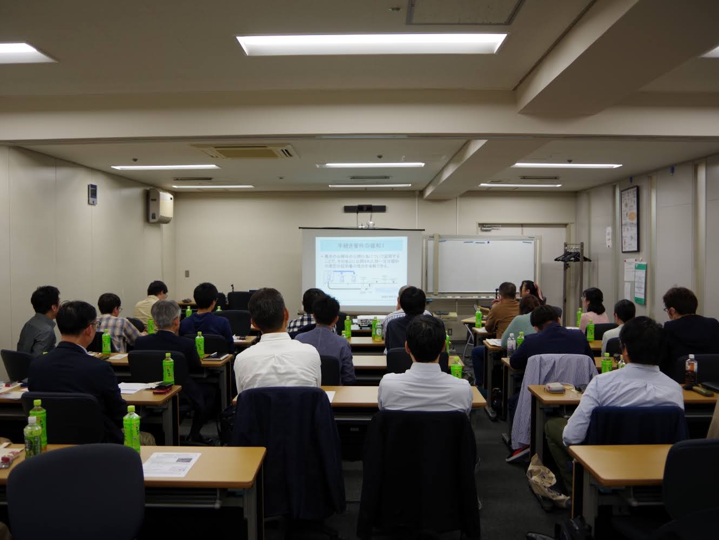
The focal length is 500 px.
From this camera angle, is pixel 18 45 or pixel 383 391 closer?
pixel 383 391

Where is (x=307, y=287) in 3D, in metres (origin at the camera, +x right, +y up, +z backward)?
(-0.91, -0.29, -8.67)

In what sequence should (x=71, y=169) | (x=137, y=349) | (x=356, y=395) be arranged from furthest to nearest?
(x=71, y=169)
(x=137, y=349)
(x=356, y=395)

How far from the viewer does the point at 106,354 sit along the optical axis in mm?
4417

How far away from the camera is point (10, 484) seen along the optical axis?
166cm

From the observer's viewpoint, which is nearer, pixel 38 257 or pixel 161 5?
pixel 161 5

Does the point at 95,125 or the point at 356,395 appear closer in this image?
the point at 356,395

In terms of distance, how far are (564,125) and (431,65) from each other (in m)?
1.34

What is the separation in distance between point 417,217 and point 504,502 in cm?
720

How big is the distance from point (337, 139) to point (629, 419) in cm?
304

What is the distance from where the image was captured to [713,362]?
3412mm

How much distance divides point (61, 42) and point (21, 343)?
2405mm

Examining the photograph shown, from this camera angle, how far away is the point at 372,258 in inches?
336

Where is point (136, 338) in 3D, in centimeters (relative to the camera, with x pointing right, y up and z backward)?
(-184, -57, -415)

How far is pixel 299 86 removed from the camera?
3930 millimetres

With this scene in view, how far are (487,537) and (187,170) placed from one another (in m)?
6.59

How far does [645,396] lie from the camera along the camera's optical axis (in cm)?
239

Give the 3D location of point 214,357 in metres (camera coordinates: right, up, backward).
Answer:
(-1.25, -0.76, -4.35)

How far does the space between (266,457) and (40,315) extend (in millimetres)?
2870

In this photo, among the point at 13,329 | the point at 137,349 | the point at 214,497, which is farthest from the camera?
the point at 13,329

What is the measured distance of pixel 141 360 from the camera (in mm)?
3709

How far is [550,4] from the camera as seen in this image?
8.60 ft

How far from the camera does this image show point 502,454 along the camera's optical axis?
405 cm
